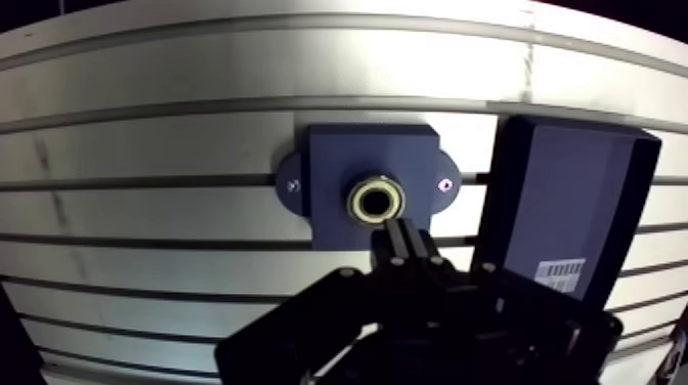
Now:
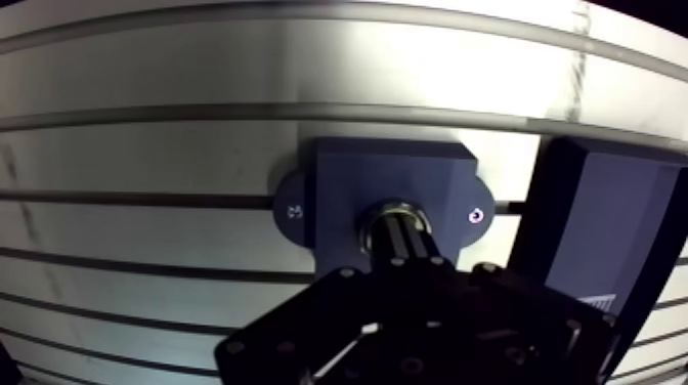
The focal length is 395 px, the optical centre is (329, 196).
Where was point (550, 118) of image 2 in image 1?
[505, 100]
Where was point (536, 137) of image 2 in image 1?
[494, 117]
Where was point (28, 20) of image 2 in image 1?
[59, 33]
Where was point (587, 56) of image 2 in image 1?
[534, 46]
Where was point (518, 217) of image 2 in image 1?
[484, 186]
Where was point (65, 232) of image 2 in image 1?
[92, 216]
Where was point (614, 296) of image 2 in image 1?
[584, 260]
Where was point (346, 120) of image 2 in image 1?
[333, 109]
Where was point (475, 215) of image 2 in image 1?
[445, 185]
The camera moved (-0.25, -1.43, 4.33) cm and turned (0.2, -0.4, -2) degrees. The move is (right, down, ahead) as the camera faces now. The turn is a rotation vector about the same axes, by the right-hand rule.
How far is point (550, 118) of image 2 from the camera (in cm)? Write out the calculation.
Same point in image 1: (505, 100)
Lens distortion: too large to triangulate
Estimated depth ≈ 18.6 cm
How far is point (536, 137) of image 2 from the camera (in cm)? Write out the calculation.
Same point in image 1: (494, 117)
Lens distortion: too large to triangulate
Estimated depth ≈ 19.1 cm
